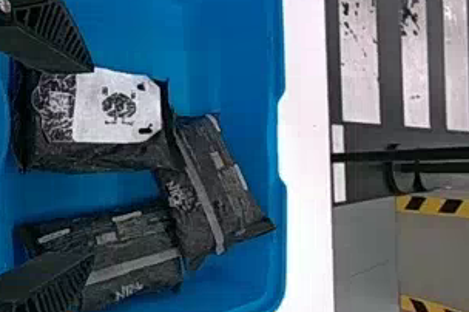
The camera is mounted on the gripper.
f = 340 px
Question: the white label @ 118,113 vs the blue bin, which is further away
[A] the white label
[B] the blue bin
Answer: B

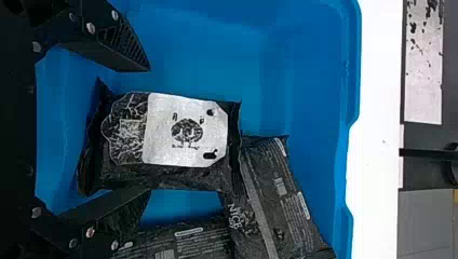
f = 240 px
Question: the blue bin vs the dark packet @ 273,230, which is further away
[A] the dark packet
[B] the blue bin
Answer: B

